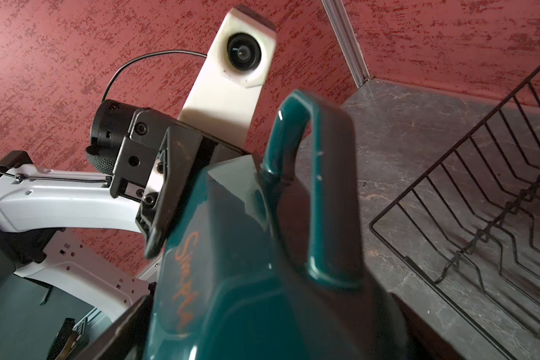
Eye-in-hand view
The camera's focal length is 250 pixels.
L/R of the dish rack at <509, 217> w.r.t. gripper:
right
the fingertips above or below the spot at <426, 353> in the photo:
above
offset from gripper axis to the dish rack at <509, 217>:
34 cm right and 13 cm down
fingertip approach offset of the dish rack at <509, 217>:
22 cm
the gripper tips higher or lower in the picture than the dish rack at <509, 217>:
lower
